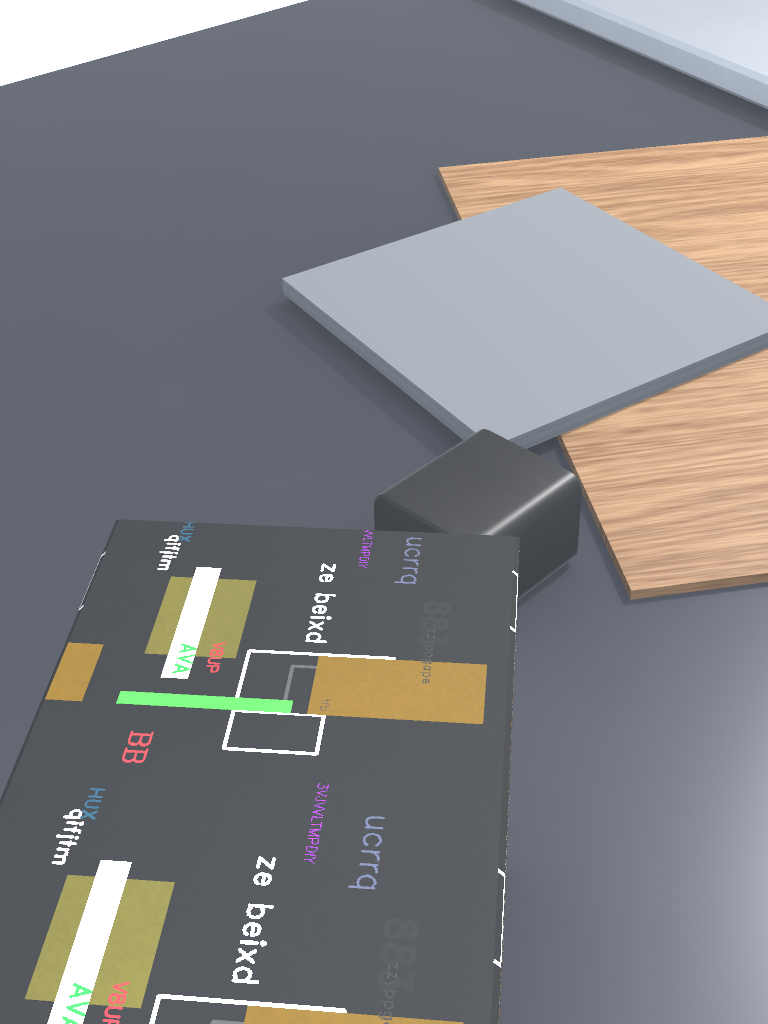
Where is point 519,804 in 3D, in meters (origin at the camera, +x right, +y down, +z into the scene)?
(0.026, 0.056, 0.262)

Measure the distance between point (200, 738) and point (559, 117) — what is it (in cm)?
40.5

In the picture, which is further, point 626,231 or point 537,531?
point 626,231

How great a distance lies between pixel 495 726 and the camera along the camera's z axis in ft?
0.566

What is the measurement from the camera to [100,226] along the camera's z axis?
0.462m

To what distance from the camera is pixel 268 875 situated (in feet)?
0.511

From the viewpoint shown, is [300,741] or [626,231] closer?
[300,741]

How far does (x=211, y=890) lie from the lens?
0.154 m

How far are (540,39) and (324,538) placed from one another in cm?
44.7

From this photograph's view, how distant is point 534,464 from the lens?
1.004ft

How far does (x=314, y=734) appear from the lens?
0.172m

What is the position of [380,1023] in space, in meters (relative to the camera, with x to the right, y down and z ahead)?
(0.000, 0.053, 0.141)

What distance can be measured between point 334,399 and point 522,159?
0.527ft

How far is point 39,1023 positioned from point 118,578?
0.231ft

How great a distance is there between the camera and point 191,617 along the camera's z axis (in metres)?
0.190

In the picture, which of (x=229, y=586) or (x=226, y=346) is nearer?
(x=229, y=586)

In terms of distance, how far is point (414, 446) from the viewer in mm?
356
